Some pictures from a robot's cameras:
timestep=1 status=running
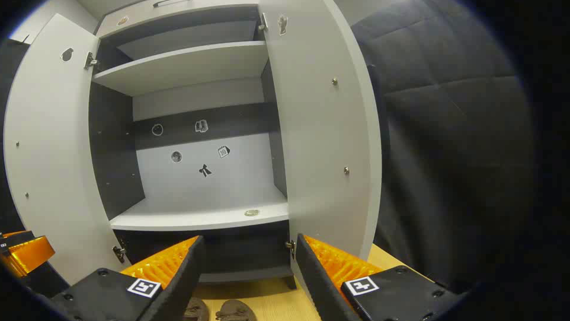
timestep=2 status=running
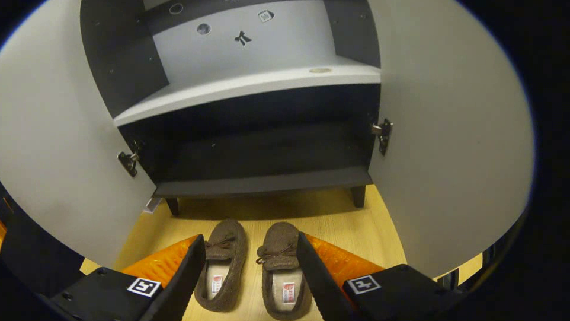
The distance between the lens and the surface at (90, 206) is 15.8 cm.
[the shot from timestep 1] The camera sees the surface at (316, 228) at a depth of 25.3 cm.
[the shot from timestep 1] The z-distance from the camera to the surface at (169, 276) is 7.1 cm.
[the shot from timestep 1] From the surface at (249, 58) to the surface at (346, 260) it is 53.1 cm.
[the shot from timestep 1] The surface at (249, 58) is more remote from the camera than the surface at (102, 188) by 15.2 cm.
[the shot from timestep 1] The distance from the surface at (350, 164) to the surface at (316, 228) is 13.5 cm.
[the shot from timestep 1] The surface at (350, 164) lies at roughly 16.8 cm from the camera.
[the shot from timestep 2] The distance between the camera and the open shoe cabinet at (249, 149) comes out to 42.3 cm.
